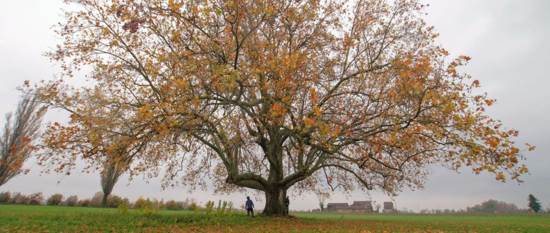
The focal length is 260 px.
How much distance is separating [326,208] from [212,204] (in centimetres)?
5793

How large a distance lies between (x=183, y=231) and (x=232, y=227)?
2.36 metres

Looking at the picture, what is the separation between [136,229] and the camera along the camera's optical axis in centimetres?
872

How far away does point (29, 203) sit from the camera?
27.2 m

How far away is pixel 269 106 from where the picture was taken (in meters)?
10.5

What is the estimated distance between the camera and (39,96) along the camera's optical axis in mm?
10055

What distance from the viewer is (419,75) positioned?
28.7 feet

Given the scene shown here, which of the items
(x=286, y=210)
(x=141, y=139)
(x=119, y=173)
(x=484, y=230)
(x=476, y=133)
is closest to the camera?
(x=476, y=133)

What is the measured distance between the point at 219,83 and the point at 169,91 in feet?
6.88

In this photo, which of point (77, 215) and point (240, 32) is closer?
point (240, 32)

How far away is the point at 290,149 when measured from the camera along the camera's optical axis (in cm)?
1553

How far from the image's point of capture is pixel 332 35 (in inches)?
539

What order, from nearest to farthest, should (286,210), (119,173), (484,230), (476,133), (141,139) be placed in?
1. (476,133)
2. (141,139)
3. (484,230)
4. (286,210)
5. (119,173)

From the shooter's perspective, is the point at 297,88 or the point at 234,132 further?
the point at 234,132

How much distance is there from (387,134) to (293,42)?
259 inches

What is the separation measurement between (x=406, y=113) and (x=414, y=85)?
10.5 feet

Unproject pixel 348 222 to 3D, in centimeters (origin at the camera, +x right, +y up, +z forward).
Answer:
(456, -656, 1585)

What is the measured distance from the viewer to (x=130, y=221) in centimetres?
1010

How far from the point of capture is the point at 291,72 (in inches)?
327

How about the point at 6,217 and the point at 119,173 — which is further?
the point at 119,173

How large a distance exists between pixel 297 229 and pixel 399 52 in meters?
10.5

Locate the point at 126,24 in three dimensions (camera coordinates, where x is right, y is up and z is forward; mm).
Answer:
(-5463, 3382, 9414)

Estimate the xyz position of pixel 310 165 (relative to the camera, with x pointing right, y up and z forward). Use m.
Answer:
(1.93, -2.69, 13.99)
